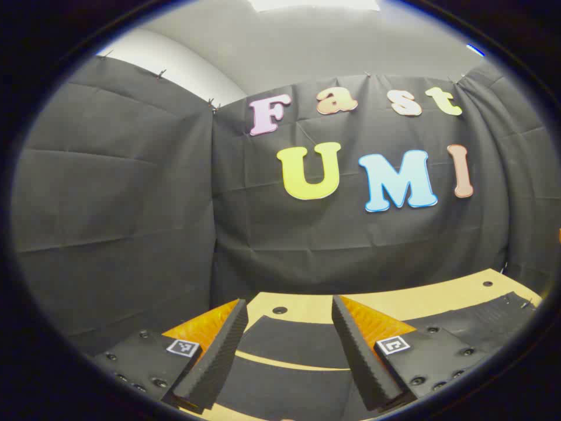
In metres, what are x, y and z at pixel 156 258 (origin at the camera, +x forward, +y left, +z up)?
(0.496, 0.412, -0.177)

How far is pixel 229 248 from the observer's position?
2.069 ft

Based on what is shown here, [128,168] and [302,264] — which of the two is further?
[302,264]

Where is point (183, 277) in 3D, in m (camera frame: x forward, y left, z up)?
(0.575, 0.360, -0.278)

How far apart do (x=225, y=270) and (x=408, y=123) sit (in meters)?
0.89

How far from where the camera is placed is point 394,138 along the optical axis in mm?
462

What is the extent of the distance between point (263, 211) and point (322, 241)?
20.8 cm

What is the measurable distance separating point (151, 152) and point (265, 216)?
406 mm

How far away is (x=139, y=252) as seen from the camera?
449 millimetres

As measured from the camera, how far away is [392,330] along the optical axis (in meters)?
0.06

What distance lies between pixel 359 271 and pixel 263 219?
35.1cm

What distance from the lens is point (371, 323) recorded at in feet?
0.25

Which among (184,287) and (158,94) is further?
(184,287)

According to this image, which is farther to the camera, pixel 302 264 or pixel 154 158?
pixel 302 264

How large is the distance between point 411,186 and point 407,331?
0.52 meters

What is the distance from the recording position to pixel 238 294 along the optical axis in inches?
25.67

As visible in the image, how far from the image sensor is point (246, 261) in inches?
24.17

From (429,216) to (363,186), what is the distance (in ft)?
0.81

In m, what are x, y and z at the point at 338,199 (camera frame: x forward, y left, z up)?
(0.527, -0.172, 0.037)

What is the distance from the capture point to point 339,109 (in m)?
0.49

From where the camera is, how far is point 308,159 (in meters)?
0.54
